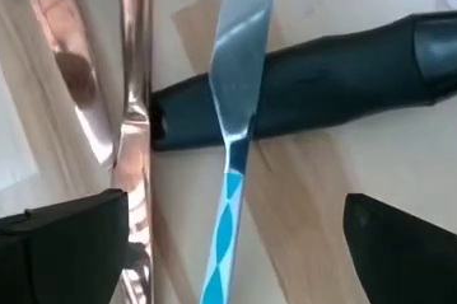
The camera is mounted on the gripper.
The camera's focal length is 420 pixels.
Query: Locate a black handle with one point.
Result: [391, 59]
